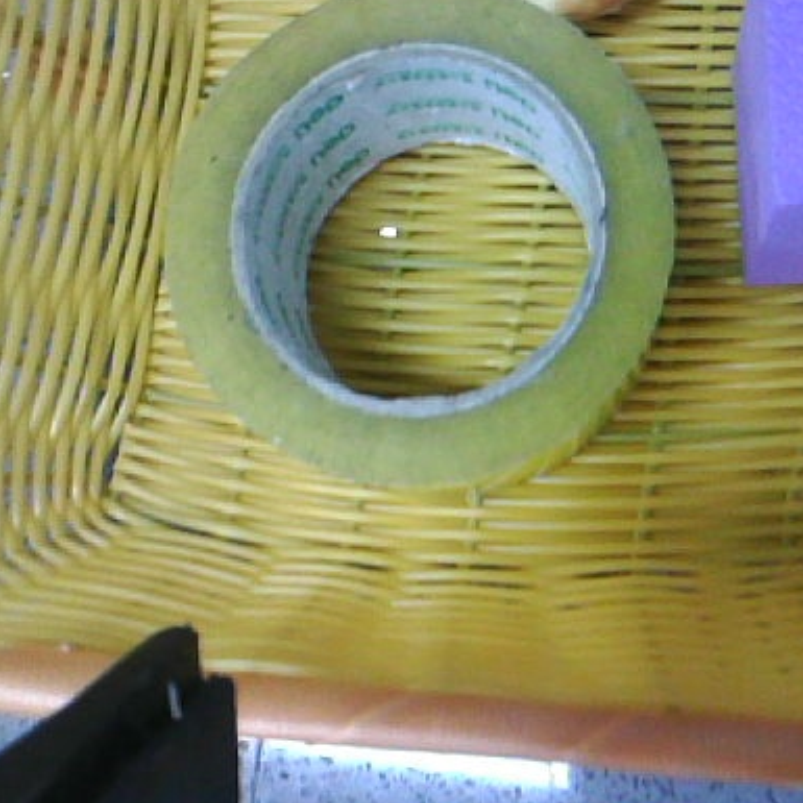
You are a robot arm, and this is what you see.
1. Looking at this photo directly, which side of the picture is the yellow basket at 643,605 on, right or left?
right
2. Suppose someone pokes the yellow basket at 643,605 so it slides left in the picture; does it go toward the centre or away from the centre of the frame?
toward the centre
